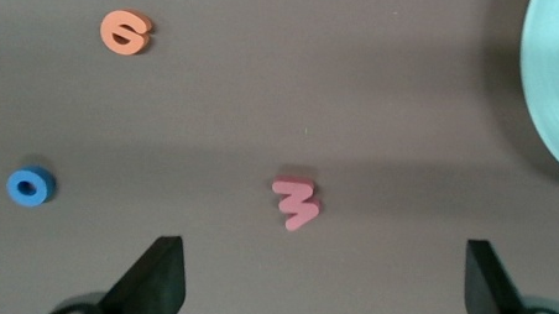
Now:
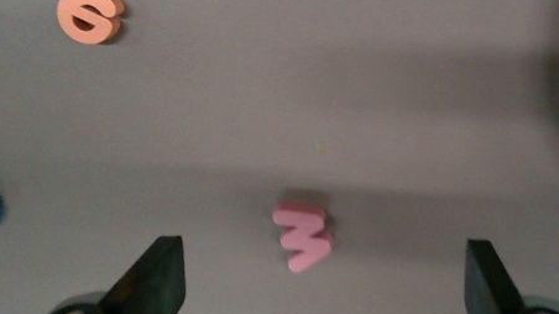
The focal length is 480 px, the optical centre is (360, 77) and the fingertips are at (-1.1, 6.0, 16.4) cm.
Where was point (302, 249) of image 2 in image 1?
[296, 212]
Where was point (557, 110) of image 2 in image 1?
[490, 94]
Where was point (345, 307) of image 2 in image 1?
[331, 258]
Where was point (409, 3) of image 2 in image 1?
[374, 16]
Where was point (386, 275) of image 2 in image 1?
[363, 230]
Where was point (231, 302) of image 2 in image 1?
[240, 257]
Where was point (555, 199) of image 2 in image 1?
[493, 165]
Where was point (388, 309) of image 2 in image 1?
[366, 258]
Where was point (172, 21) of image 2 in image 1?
[190, 35]
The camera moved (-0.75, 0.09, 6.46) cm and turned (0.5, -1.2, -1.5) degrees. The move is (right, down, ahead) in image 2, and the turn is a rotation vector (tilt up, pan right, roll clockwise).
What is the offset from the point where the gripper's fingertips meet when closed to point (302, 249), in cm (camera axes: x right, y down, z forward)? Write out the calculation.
Match in image 1: (296, 212)
Lens distortion: small
Corrected for the turn = (296, 212) rotated by (-0.5, 1.2, 1.5) degrees = (302, 215)
Disparity in y = 215 − 249 = -34 px
Pixels from centre = 215 − 77 = 138 px
Depth = (focal length × move down − pixels from centre × move ahead) ÷ disparity = (480 × 0.09 − 138 × 6.46) ÷ (-34) = (43.2 − 891.48) ÷ (-34) = -848.28 ÷ (-34) = 24.9 cm
Right of the camera = (x − centre x) × depth ÷ focal length = (302 − 360) × 24.9 ÷ 480 = -3.0 cm
Down from the camera = (y − centre y) × depth ÷ focal length = (249 − 77) × 24.9 ÷ 480 = 8.9 cm
Offset = (right, down, depth) − fingertips = (-3.0, 8.9, 24.9) − (-1.1, 6.0, 16.4) = (-1.9, 2.9, 8.5) cm
Would closing now pinch that exact spot? no
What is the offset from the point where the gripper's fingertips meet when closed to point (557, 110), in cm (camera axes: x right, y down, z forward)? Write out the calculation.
Match in image 1: (490, 94)
Lens distortion: small
Corrected for the turn = (490, 94) rotated by (-0.5, 1.2, 1.5) degrees = (500, 102)
Disparity in x = 500 − 557 = -57 px
Pixels from centre = 500 − 360 = 140 px
Depth = (focal length × move right − pixels from centre × move ahead) ÷ disparity = (480 × (-0.75) − 140 × 6.46) ÷ (-57) = (-360 − 904.4) ÷ (-57) = -1264.4 ÷ (-57) = 22.2 cm
Right of the camera = (x − centre x) × depth ÷ focal length = (557 − 360) × 22.2 ÷ 480 = 9.1 cm
Down from the camera = (y − centre y) × depth ÷ focal length = (110 − 77) × 22.2 ÷ 480 = 1.5 cm
Offset = (right, down, depth) − fingertips = (9.1, 1.5, 22.2) − (-1.1, 6.0, 16.4) = (10.2, -4.5, 5.8) cm
Would closing now pinch that exact spot? no
